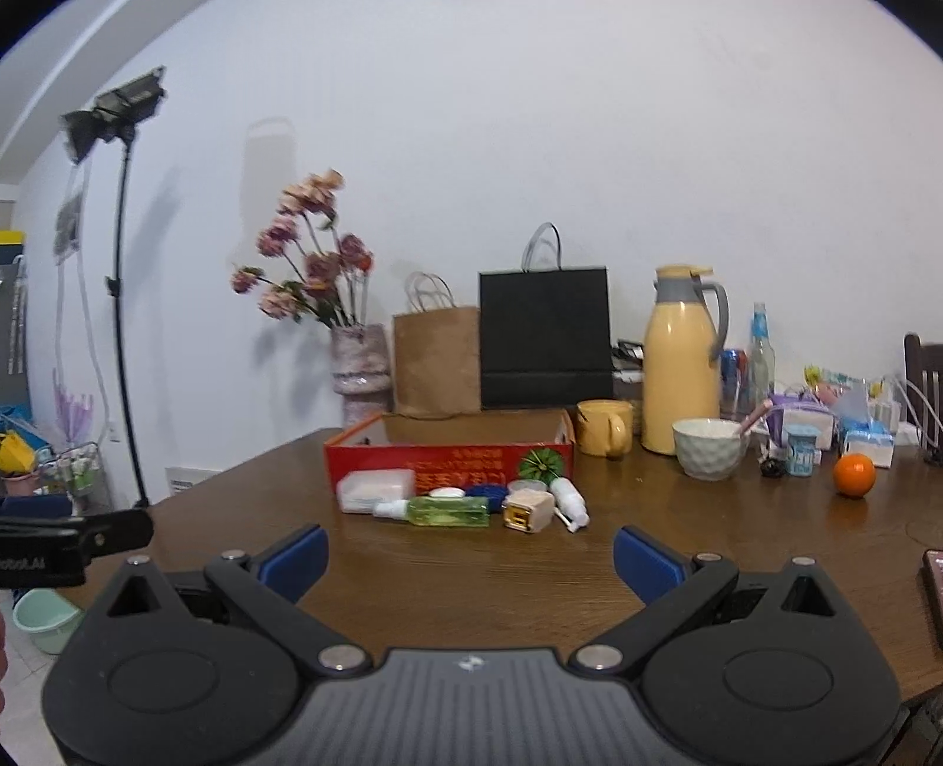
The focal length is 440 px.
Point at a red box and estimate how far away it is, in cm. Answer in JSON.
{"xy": [482, 448], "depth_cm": 53.4}
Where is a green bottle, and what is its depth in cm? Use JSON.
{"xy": [424, 511], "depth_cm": 47.0}
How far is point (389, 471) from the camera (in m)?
0.54
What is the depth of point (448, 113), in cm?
84.7
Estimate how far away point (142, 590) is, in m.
0.07
